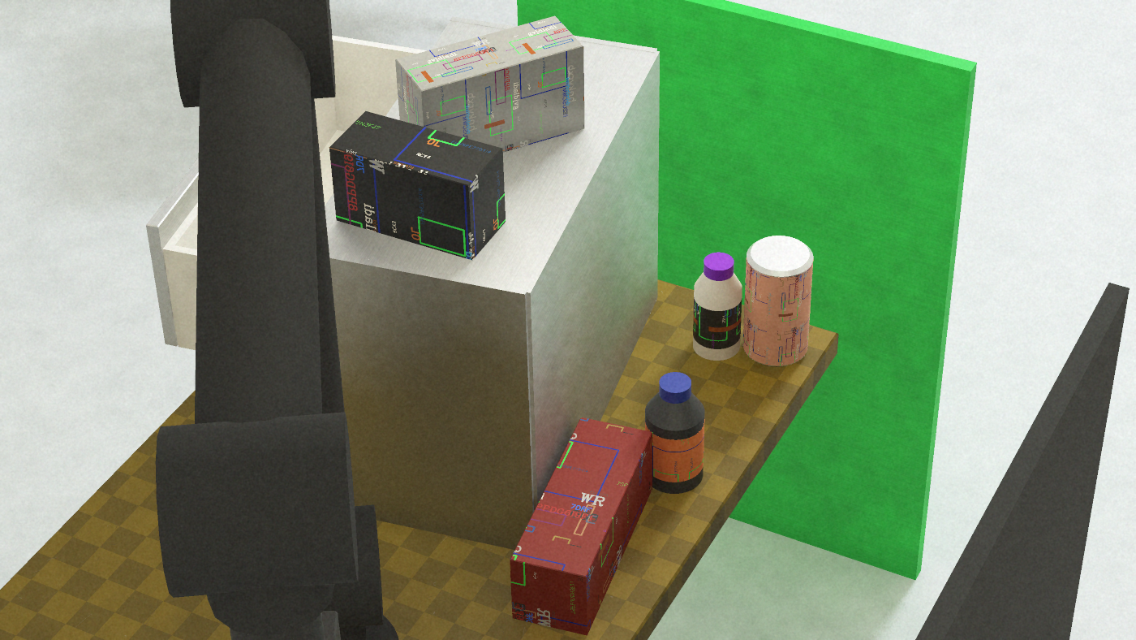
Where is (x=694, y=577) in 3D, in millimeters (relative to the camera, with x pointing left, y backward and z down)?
(-165, -3040, 337)

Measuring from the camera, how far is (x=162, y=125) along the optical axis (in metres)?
3.886

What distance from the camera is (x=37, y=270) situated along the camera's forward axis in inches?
140.98

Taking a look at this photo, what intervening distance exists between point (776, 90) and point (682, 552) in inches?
28.78

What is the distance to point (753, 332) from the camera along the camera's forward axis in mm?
2328

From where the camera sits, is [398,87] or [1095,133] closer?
[398,87]

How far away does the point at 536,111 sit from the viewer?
210.7 centimetres

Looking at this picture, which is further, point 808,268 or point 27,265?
point 27,265

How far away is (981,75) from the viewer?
13.007 ft

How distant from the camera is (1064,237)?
3.602 m

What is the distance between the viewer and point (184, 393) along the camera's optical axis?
131.75 inches

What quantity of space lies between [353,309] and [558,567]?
0.287 meters

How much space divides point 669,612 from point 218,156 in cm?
157.5

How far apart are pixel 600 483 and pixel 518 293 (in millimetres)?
240

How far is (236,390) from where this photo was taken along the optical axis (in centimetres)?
138.5

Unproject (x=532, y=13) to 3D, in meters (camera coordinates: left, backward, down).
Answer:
(0.042, -2.783, -0.367)

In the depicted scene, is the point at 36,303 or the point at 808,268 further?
the point at 36,303

